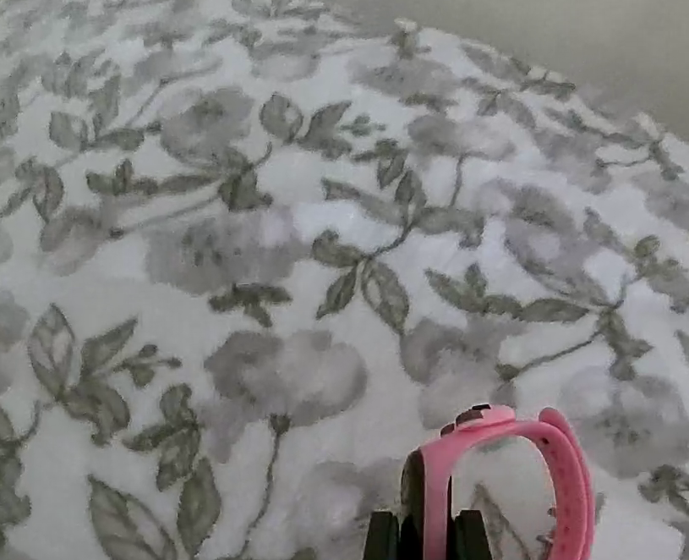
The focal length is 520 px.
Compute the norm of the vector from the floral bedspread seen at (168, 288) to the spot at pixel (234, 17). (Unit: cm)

27.8cm

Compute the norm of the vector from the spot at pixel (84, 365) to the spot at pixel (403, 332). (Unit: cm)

14.1cm

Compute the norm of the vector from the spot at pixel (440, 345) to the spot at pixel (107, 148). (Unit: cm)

22.8cm

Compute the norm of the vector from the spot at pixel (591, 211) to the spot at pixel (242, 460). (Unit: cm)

23.6cm

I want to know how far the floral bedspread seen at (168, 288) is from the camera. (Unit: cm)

23.0cm

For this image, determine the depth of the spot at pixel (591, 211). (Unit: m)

0.283m

